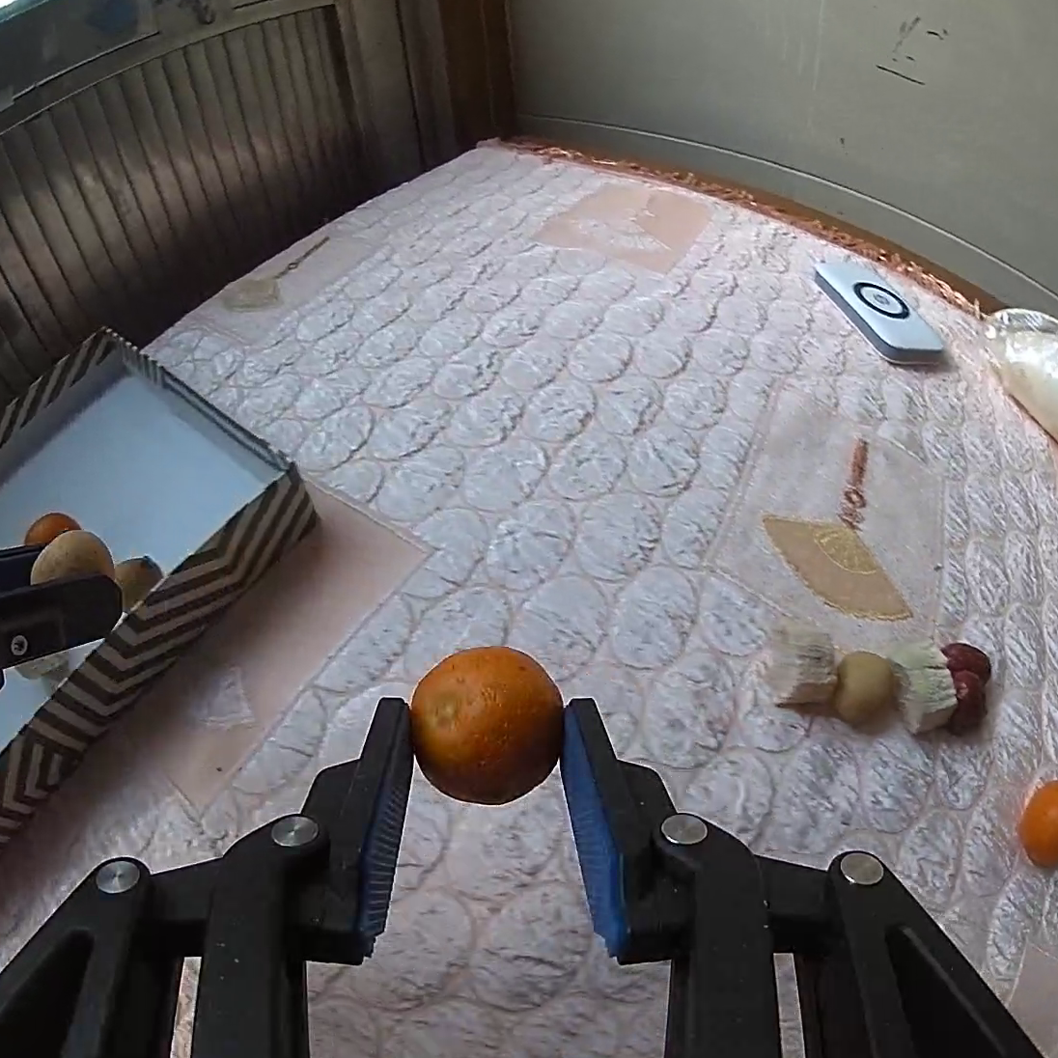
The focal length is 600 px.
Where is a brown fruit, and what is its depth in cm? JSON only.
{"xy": [483, 710], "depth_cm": 11.2}
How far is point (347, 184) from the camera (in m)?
0.553
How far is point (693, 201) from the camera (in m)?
0.397
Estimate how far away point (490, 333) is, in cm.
30.8
